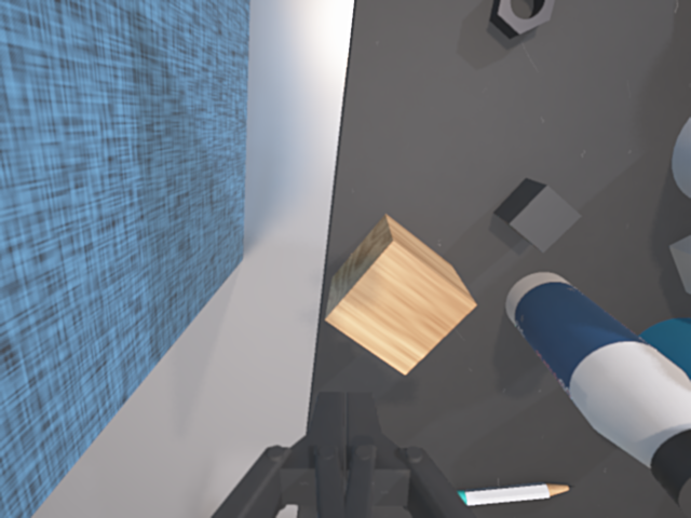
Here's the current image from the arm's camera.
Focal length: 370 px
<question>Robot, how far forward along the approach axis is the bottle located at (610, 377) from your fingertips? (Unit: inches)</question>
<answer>I'd say 0.7 in.</answer>
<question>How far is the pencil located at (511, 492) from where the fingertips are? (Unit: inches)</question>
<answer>9.8 in in a straight line.</answer>
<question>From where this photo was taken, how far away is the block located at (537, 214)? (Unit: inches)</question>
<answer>Approximately 8.0 in.</answer>
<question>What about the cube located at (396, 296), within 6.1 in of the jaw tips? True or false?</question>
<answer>True.</answer>
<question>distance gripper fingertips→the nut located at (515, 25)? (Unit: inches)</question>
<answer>Around 7.7 in to the nut located at (515, 25).</answer>
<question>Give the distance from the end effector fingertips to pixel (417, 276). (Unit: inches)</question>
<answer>Around 3.0 in to pixel (417, 276).</answer>
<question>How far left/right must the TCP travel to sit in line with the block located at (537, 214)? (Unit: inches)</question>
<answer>From here, 4.1 in right.</answer>
